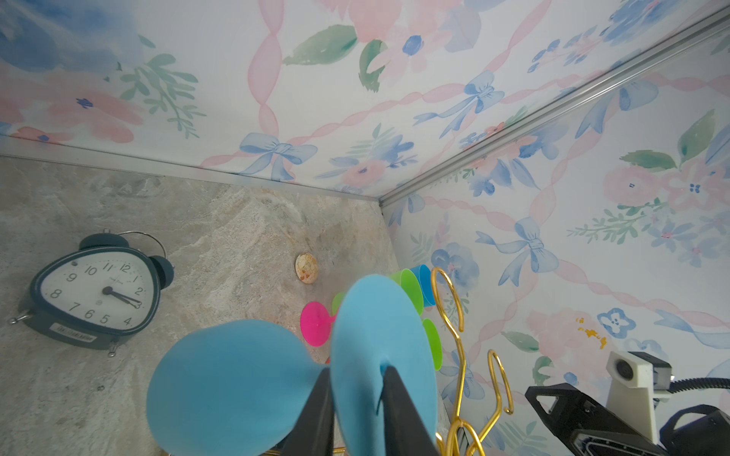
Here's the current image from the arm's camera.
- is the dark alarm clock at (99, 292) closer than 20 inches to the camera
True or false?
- true
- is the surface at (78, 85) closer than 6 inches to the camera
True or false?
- false
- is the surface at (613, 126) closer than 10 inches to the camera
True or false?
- false
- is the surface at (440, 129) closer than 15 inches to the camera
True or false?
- false
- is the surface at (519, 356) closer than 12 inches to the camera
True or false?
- false
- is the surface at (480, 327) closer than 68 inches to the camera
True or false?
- true
